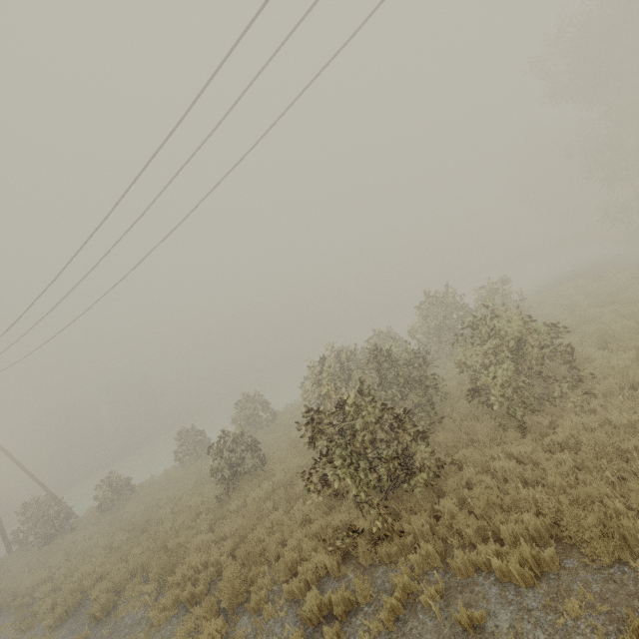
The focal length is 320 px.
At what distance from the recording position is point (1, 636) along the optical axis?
10.9 m

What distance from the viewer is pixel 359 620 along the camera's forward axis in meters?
5.22

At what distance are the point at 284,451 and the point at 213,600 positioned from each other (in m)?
7.27

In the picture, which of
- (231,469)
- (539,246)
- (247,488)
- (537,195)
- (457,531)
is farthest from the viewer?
(539,246)

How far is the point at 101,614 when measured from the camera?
29.0 feet

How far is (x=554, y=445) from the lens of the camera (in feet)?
23.7

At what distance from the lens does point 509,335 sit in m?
8.15

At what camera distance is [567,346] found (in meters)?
8.27

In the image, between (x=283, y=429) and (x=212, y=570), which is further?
(x=283, y=429)

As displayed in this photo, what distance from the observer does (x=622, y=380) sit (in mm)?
7555

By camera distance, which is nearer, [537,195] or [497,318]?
[497,318]

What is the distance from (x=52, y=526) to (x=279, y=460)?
1634cm

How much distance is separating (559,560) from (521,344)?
17.5 feet

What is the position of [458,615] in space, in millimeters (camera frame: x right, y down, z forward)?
(1911, 4061, 4383)

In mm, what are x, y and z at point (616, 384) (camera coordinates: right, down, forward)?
(7067, 1556, 7602)

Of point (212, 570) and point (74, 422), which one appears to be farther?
point (74, 422)

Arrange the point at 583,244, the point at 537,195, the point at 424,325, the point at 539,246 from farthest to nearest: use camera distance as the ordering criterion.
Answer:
the point at 539,246
the point at 537,195
the point at 583,244
the point at 424,325

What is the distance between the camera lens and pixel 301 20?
7527mm

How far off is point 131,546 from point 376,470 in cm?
1165
